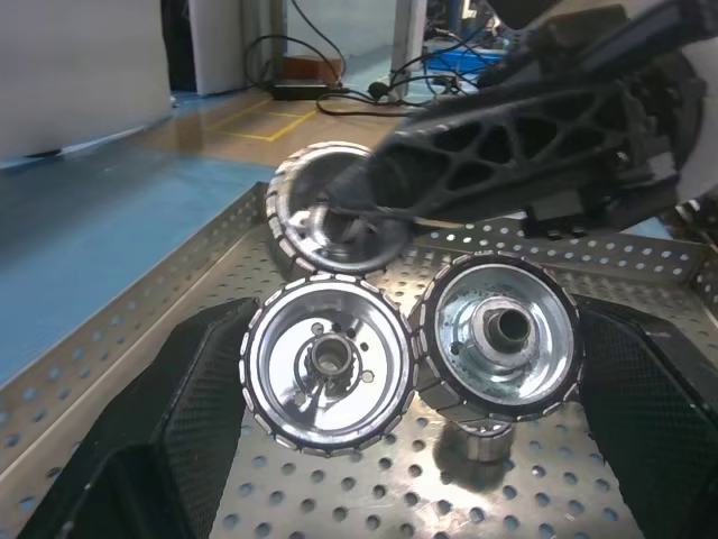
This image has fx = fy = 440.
| the spot at (132, 314) distance from lens | 26.2 centimetres. |
| farther target (the spot at (171, 203), the spot at (626, 118)) | The spot at (171, 203). |
| the spot at (39, 482) z-depth | 18.6 centimetres. |
| closest between the spot at (611, 317) and the spot at (600, 272) | The spot at (611, 317). |
| the spot at (649, 395) distance from lens | 6.9 centimetres. |
